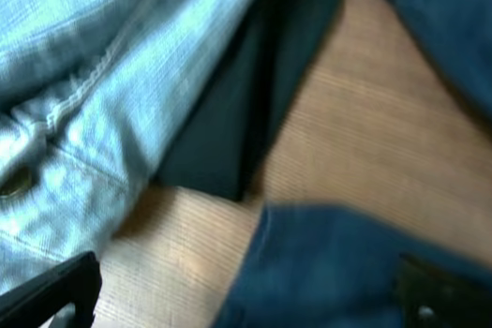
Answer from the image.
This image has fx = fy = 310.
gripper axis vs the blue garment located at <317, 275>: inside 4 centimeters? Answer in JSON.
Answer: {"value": false}
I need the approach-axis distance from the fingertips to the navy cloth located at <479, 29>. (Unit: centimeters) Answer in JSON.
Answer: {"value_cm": 10.7}
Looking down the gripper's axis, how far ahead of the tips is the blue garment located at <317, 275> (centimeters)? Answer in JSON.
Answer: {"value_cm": 4.3}
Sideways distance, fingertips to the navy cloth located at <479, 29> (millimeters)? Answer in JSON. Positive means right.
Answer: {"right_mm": 125}
